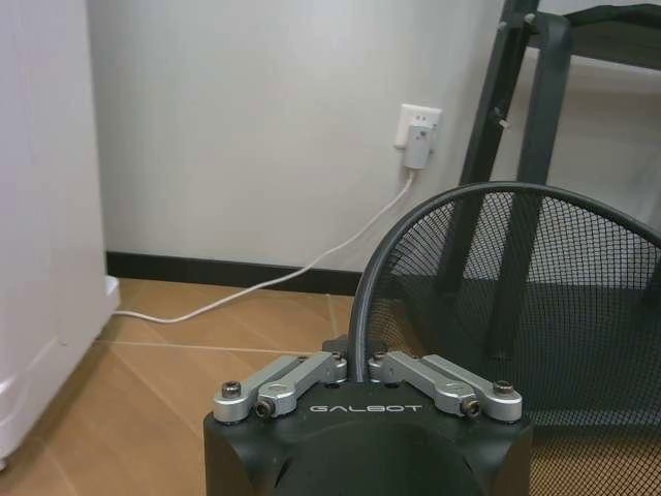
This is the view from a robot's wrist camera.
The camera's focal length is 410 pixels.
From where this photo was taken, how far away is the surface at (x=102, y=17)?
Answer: It's about 694 mm away.
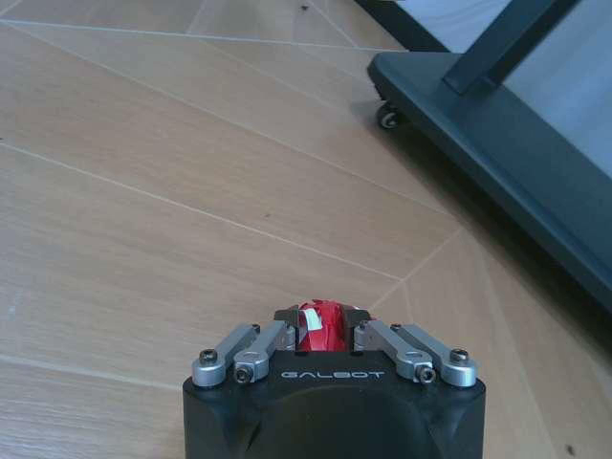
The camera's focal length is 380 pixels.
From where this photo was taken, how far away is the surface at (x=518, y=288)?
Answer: It's about 468 mm away.
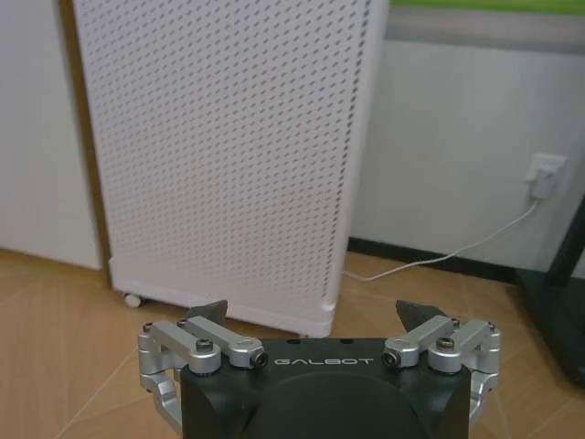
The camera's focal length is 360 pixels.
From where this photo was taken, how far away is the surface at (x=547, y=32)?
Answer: It's about 892 mm away.
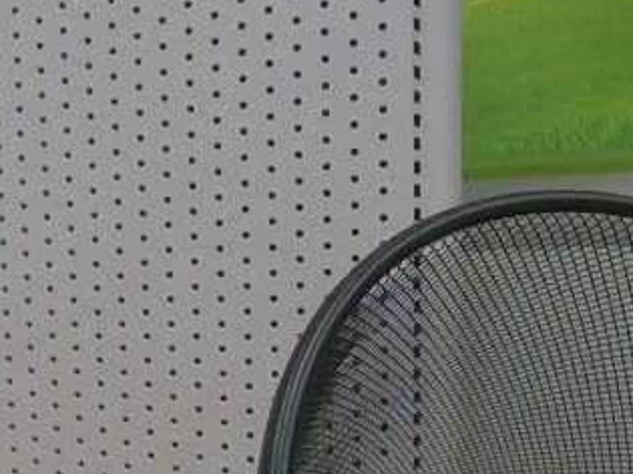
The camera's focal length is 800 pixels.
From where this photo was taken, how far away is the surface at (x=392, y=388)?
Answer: It's about 479 mm away.
